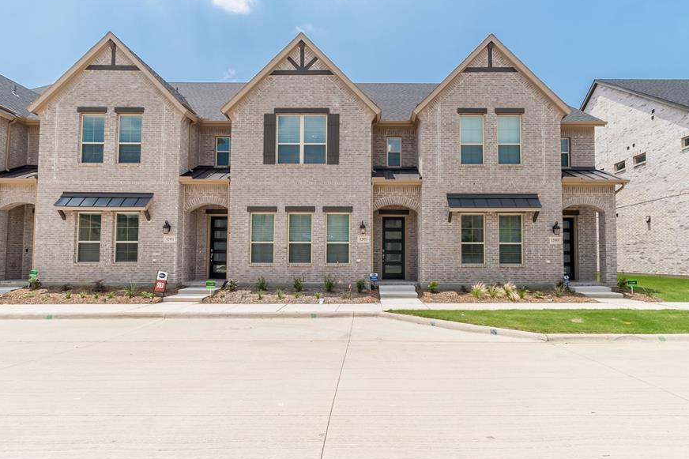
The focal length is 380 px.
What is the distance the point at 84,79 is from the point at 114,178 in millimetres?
4273

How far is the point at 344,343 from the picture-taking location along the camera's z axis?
781cm

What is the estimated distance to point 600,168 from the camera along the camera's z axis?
86.3ft

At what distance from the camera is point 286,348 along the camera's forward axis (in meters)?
7.37

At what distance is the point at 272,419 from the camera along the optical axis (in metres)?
4.07

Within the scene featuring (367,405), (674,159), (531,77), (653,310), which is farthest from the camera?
(674,159)

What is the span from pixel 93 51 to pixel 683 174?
28.0 metres

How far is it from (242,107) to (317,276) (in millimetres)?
7439

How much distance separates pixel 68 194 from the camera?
1576 cm

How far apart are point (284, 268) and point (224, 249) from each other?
3.79m

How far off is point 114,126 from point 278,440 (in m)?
16.4

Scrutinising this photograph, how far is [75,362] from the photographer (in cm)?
654

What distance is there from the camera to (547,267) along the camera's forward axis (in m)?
14.7

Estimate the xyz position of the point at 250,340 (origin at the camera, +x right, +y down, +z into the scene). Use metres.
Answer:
(-1.97, 2.37, 8.15)

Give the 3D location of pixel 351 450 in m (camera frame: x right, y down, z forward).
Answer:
(0.06, 2.01, 3.40)

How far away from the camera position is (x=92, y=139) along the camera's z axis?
16.3m

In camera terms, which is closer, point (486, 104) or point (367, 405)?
point (367, 405)

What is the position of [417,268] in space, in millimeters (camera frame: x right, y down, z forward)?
(3176, 1686, 16330)

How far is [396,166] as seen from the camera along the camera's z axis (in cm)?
1725

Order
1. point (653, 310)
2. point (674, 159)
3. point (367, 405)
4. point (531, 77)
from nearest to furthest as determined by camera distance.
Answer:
point (367, 405)
point (653, 310)
point (531, 77)
point (674, 159)

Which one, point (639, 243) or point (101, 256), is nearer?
point (101, 256)

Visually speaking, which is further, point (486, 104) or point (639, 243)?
point (639, 243)

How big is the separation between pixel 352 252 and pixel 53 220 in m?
11.9
